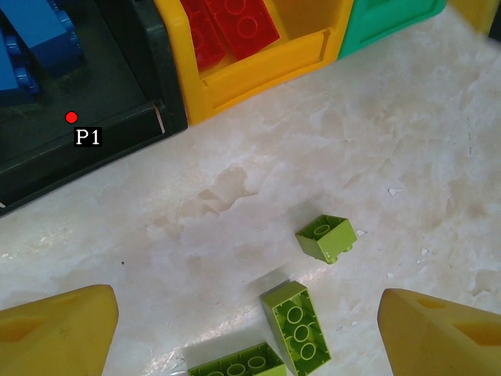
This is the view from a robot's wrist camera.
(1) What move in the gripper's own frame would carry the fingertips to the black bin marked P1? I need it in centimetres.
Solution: left: 10.9 / up: 2.9 / forward: 11.9
